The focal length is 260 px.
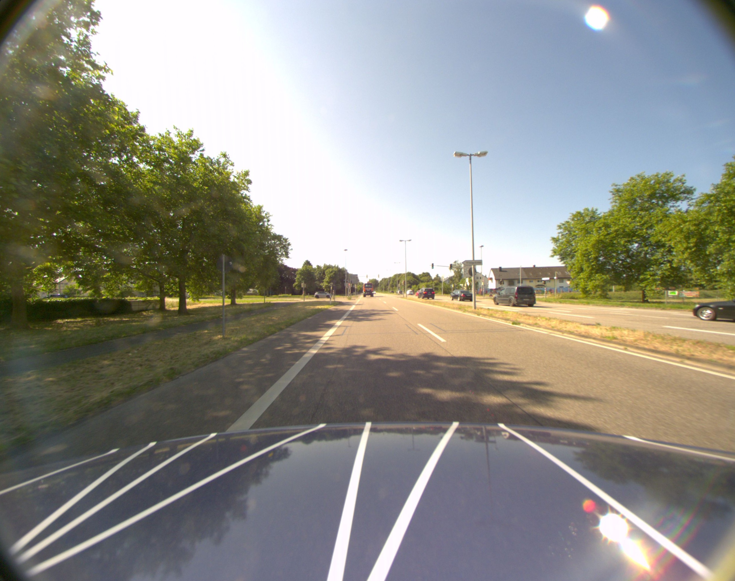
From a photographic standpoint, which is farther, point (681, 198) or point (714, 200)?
point (681, 198)

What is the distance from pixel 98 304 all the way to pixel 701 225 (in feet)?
181

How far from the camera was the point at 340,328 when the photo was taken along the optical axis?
1168cm

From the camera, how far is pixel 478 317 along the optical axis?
549 inches

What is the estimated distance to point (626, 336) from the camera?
7.43 metres

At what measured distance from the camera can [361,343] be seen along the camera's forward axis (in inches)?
321

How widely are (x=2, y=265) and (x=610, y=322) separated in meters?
23.8

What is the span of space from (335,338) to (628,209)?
43.9 meters

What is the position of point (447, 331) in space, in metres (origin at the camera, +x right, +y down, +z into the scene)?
(3.06, 1.48, 9.99)

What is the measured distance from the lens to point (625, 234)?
31.9 metres

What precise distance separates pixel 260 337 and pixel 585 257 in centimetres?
4142

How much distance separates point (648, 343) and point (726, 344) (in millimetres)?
2636

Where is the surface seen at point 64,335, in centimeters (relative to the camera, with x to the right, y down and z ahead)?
(-1485, 204, 1257)

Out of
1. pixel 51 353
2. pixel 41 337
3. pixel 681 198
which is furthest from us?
pixel 681 198

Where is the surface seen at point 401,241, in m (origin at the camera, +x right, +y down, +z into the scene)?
(5.89, -9.29, 46.03)

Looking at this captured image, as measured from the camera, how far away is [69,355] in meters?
8.12

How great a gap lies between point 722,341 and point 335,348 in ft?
36.9

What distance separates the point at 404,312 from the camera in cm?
1829

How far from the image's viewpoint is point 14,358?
7671mm

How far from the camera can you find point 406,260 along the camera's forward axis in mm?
45787

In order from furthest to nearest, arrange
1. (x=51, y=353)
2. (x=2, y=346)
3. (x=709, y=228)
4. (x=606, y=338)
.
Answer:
1. (x=709, y=228)
2. (x=2, y=346)
3. (x=51, y=353)
4. (x=606, y=338)

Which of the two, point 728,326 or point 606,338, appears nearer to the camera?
point 606,338

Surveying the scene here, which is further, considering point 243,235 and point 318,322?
point 243,235
